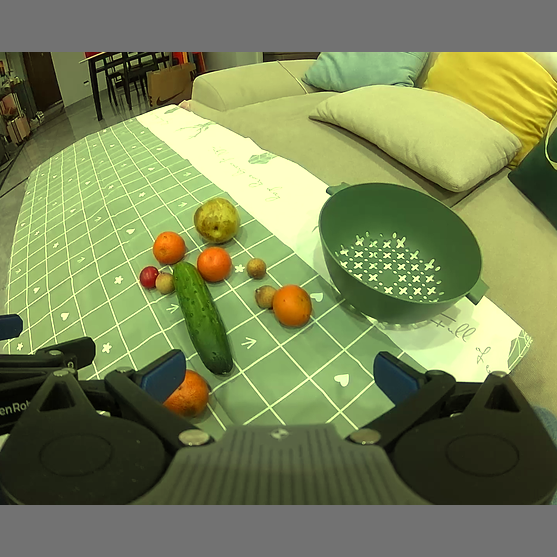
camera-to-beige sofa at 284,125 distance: 0.663 metres
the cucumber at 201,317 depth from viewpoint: 0.284 metres
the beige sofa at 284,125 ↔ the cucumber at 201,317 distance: 0.575 metres
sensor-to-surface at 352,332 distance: 0.308 metres
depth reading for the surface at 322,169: 0.521 metres
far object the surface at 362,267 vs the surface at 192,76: the surface at 192,76
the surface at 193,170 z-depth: 0.539 metres
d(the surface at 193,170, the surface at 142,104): 2.733 metres
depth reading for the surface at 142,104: 2.388 metres
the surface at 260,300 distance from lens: 0.319 metres
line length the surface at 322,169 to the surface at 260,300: 0.322 metres
